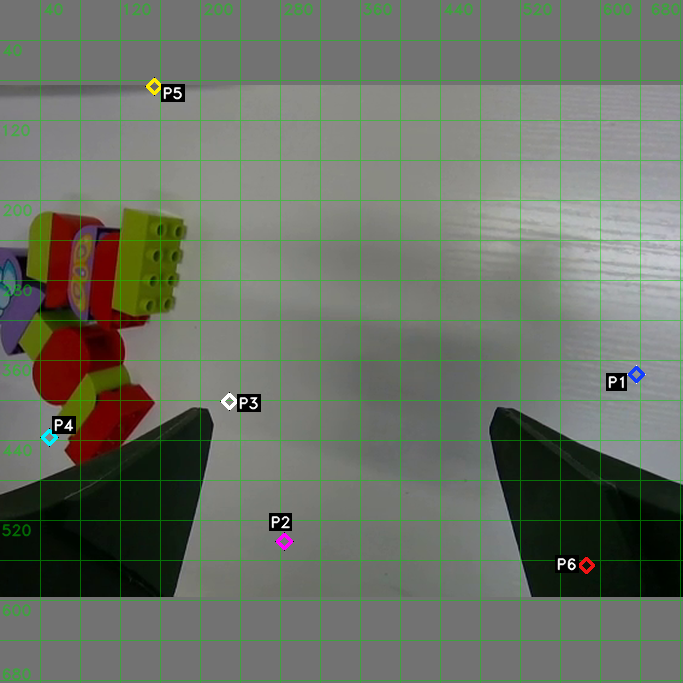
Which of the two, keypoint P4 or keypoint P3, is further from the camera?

keypoint P4

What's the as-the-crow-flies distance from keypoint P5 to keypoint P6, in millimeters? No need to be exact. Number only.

339

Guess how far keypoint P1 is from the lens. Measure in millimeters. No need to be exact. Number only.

226

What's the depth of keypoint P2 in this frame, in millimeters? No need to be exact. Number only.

318

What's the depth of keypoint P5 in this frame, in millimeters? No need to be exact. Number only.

303

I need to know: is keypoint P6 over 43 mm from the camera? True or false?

True

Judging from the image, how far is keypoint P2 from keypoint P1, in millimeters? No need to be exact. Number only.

238

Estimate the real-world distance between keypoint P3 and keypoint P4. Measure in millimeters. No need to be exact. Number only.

180

